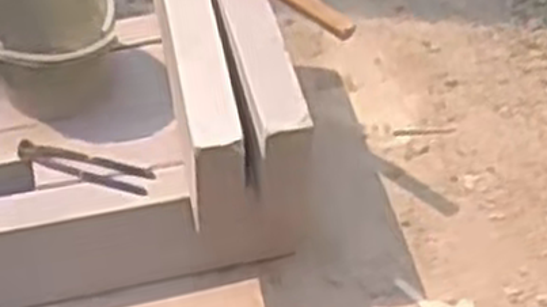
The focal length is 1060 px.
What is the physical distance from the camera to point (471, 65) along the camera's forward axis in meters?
2.16

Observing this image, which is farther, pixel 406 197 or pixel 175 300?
pixel 406 197

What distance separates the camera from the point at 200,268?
1.70 metres

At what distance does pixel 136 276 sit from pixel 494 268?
60.6 centimetres

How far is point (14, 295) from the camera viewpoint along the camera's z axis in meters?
1.66

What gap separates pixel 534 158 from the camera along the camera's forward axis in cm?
198.1

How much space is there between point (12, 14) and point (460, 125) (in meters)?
0.85

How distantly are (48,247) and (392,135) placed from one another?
0.69 m

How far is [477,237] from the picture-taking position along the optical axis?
1.85 meters

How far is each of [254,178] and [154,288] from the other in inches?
11.46

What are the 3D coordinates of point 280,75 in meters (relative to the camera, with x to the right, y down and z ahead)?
(0.010, -0.113, 1.559)

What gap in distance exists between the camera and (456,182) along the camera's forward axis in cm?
193.1

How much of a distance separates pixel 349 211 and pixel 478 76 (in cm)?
42.6

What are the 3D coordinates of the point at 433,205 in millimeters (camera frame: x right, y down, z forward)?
(283, 93, 1884)

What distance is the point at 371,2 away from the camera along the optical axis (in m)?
2.32

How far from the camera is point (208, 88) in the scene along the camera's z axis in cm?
154.4

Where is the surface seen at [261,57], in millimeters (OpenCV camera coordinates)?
(-18, -141, 1583)

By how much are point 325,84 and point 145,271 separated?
21.98 inches

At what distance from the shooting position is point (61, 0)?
5.767 ft
